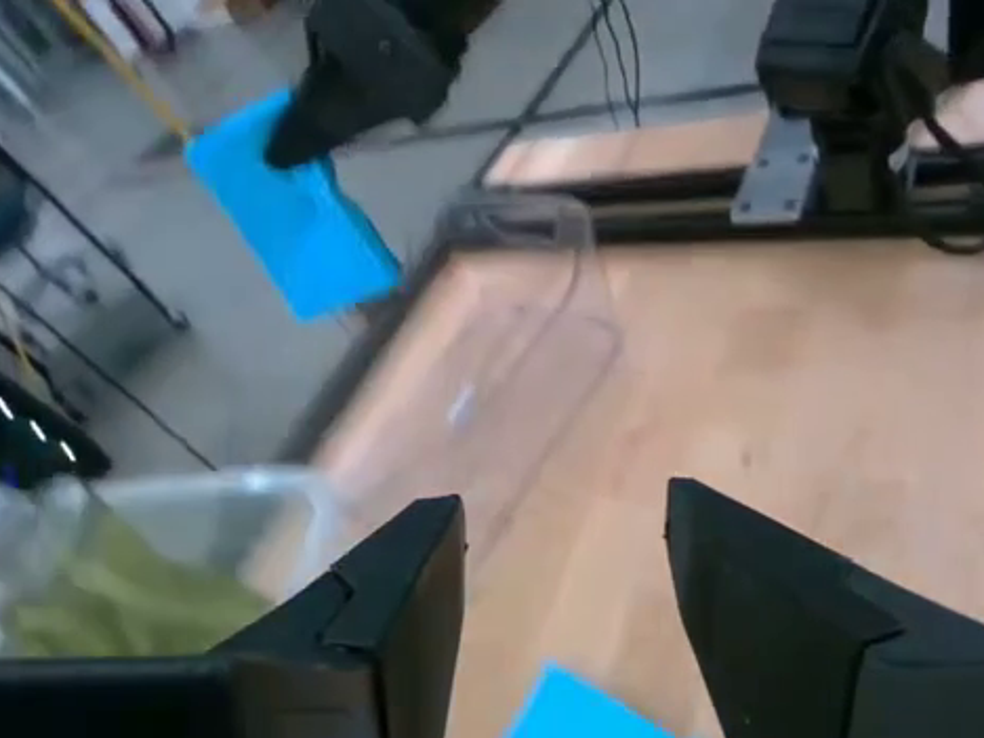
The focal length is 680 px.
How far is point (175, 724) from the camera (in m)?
0.036
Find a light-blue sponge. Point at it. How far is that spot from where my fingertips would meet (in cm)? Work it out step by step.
Where the fingertips would meet: at (558, 504), depth ≈ 11.0 cm
Light-blue sponge: at (310, 234), depth ≈ 32.8 cm
Ahead = object depth - fingertip depth = 32.8 - 11.0 = 21.8 cm
Right of the fingertips ≈ -10.0 cm
Down from the fingertips ≈ -9.2 cm
Total distance = √(ahead² + right² + down²) = √(21.8² + (-10.0)² + (-9.2)²) = 25.7 cm
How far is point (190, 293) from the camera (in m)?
3.081
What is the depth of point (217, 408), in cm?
234.8
